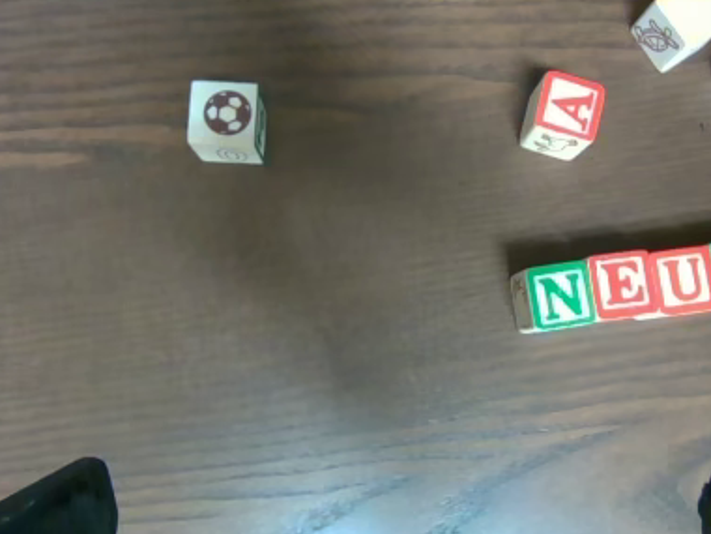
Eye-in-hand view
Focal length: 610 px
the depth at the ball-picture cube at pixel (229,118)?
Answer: 28.0 cm
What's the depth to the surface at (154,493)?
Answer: 28.8 cm
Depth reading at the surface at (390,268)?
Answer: 30.1 cm
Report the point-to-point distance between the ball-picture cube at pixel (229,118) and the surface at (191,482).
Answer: 16.9 cm
